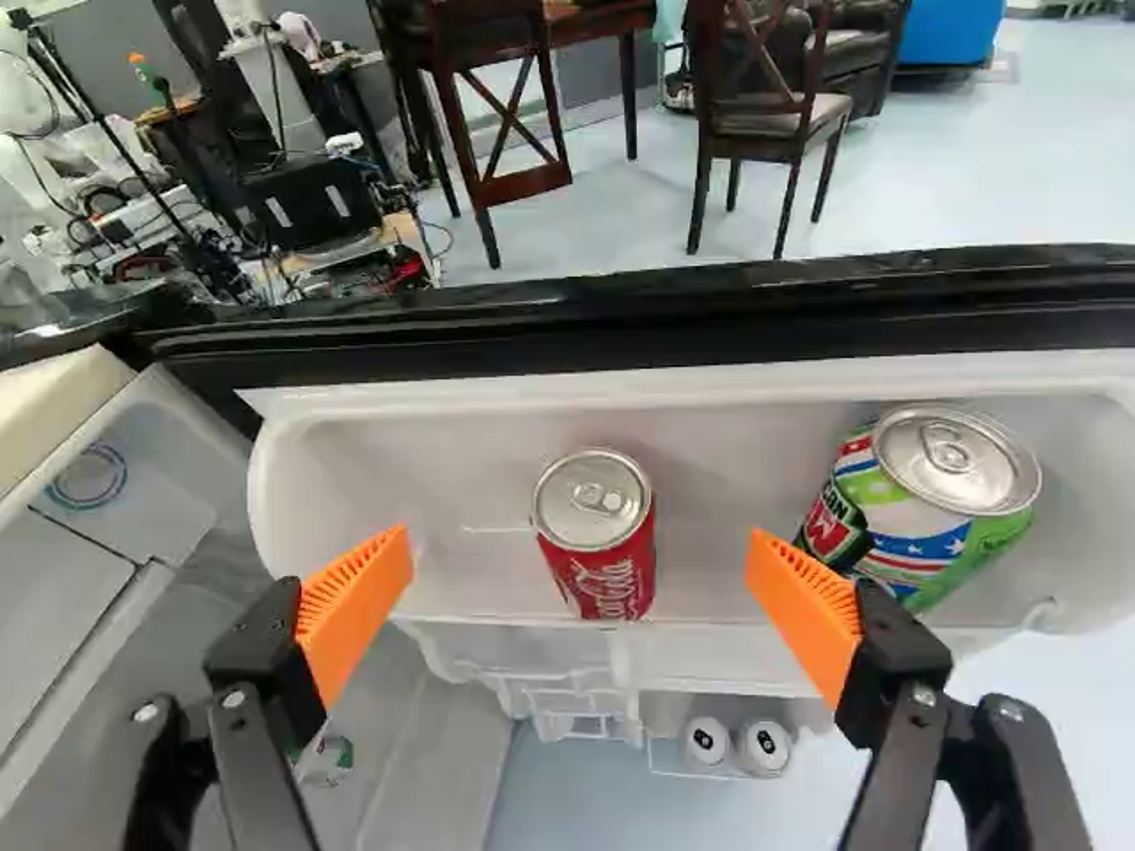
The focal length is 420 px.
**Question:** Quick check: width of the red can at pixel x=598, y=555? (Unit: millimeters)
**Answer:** About 49 mm.

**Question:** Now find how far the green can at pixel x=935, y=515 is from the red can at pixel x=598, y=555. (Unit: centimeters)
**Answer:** Estimated: 12.2 cm.

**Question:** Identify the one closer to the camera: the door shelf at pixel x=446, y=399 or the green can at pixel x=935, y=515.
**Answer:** The green can, I think.

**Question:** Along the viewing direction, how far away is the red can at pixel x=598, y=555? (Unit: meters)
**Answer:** 0.173 m from the camera.

